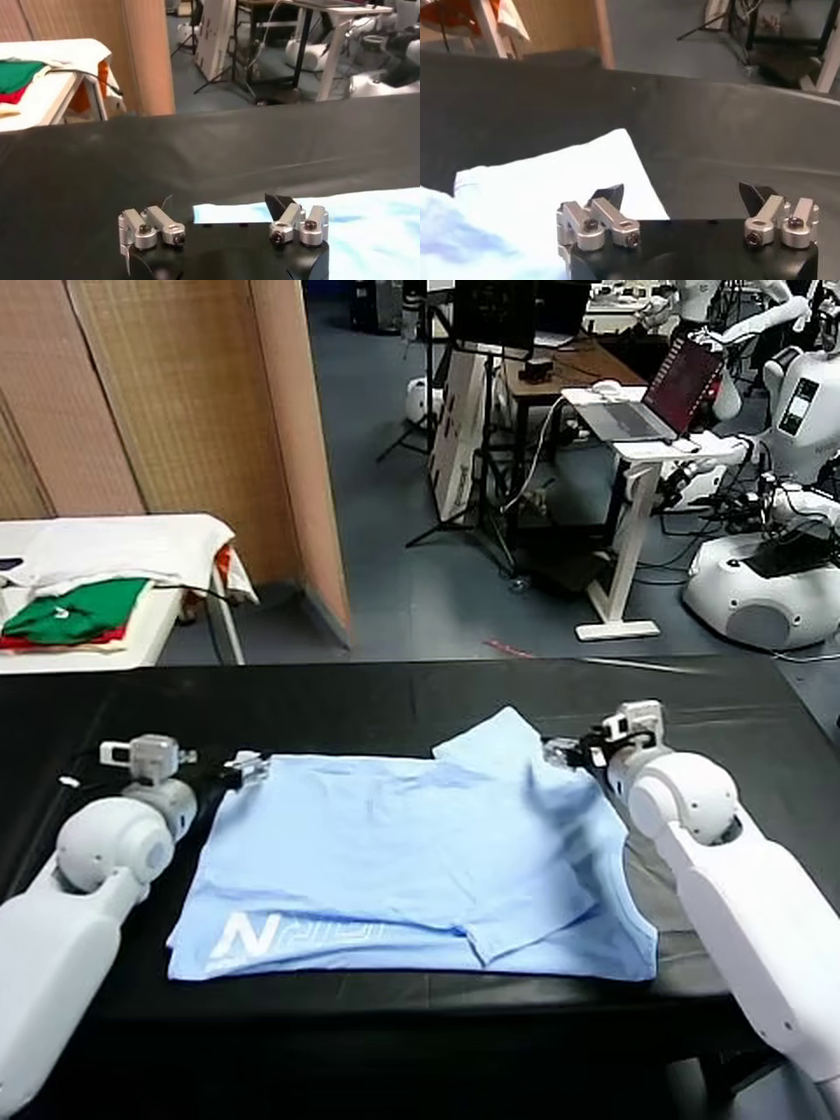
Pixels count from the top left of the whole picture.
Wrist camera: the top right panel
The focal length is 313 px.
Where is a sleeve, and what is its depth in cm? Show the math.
Position in the image: (553, 185)
Edge pixels: (475, 220), (646, 174)
Span in pixels = √((646 - 475)² + (220 - 174)²) = 177 px
Actual span ≈ 14.9 cm
Distance from the camera = focal length × actual span / span in pixels = 313 × 14.9 / 177 = 26.3 cm
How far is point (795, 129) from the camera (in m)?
0.35
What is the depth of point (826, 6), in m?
2.91
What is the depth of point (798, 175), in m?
0.30
